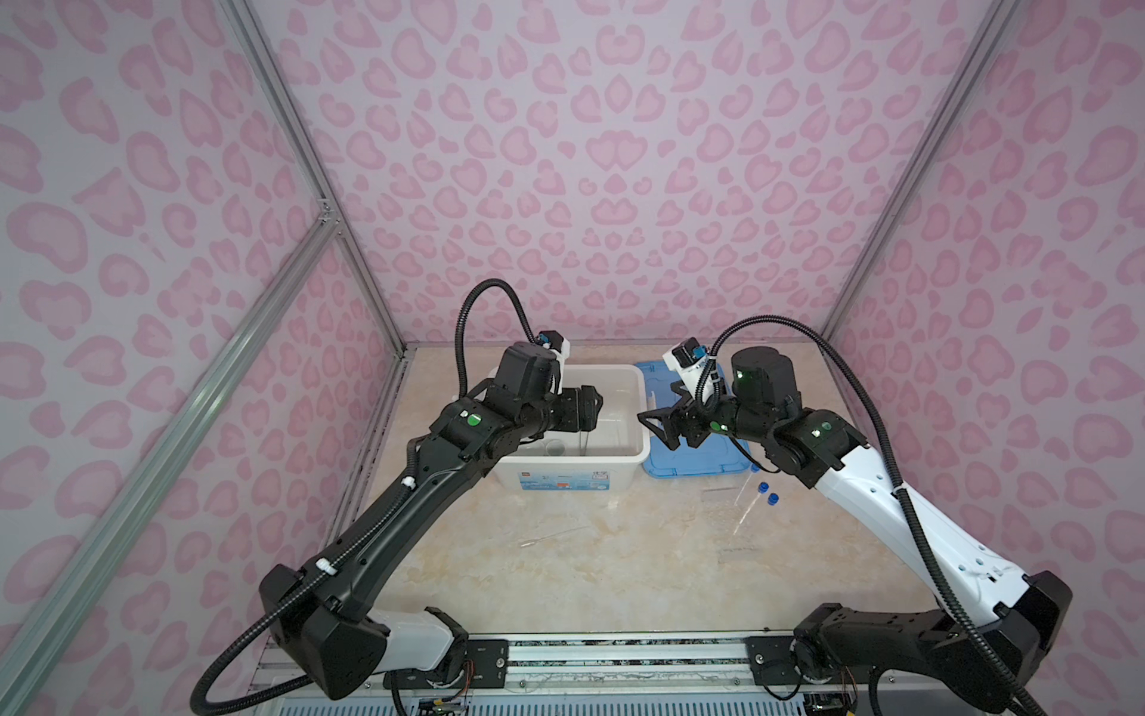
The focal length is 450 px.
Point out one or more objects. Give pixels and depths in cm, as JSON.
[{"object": "clear plastic pipette", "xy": [526, 543], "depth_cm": 88.0}, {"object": "aluminium base rail", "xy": [694, 672], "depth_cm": 74.4}, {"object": "clear plastic bag", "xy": [730, 549], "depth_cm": 84.3}]
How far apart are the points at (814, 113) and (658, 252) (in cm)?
39.4
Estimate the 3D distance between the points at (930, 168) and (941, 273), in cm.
20.6
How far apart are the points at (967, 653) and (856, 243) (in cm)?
89.4
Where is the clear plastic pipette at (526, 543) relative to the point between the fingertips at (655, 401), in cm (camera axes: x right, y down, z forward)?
-22.9, 28.7, 15.8
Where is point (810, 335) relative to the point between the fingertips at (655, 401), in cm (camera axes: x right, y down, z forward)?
17.0, -9.0, -16.3
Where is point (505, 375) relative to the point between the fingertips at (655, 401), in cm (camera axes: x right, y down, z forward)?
-20.8, -4.1, -18.4
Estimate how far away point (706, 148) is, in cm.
88.6
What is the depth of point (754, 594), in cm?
82.7
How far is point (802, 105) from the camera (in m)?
0.83
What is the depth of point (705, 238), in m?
1.03
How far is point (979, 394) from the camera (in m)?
0.80
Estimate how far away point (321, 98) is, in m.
0.80
